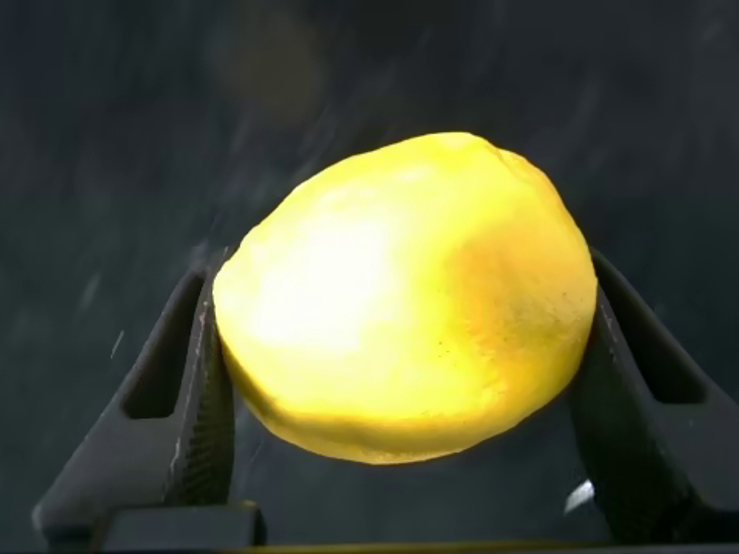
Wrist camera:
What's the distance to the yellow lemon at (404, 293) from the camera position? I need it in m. approx. 0.079 m
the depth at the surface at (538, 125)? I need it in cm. approx. 18.5 cm
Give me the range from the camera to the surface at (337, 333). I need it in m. approx. 0.080 m
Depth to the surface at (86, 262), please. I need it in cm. approx. 16.2 cm
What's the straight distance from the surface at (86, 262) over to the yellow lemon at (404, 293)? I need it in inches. approx. 5.1 in
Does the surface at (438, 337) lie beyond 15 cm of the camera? no
